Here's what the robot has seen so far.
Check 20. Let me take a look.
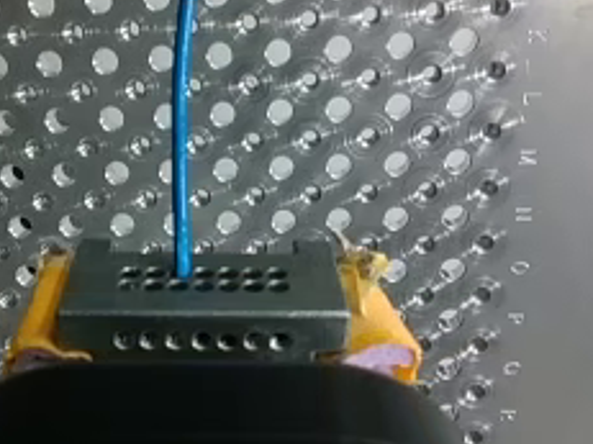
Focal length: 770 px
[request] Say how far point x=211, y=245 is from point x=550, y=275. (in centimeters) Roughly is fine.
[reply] My estimate is 13 cm.
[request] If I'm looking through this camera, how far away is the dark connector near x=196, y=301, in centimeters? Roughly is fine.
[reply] 11 cm or so.
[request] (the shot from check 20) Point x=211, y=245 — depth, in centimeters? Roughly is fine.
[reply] Roughly 30 cm.
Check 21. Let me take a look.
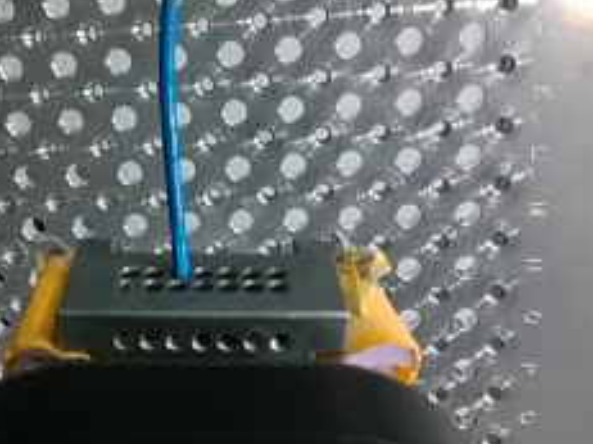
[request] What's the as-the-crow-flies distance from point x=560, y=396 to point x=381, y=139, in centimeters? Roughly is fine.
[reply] roughly 13 cm
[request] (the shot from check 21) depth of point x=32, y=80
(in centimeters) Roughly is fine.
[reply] Point x=32, y=80 sits about 27 cm away.
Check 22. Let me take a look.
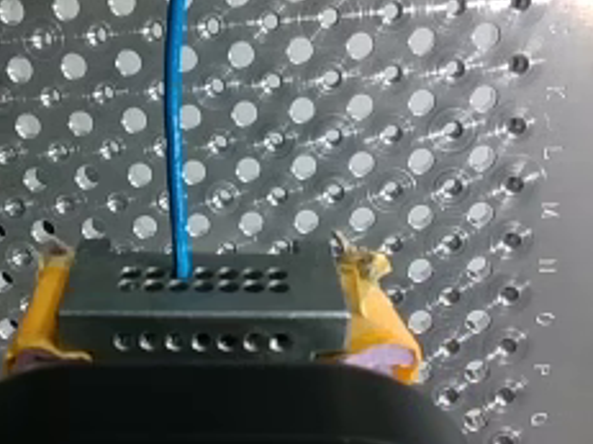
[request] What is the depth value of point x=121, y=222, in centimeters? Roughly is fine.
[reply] Roughly 29 cm from the viewpoint.
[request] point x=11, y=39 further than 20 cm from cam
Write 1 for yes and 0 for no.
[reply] 1
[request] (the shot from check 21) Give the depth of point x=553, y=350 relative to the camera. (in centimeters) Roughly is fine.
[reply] 32 cm from the camera.
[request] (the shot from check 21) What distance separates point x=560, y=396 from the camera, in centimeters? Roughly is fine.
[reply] Somewhere near 33 cm.
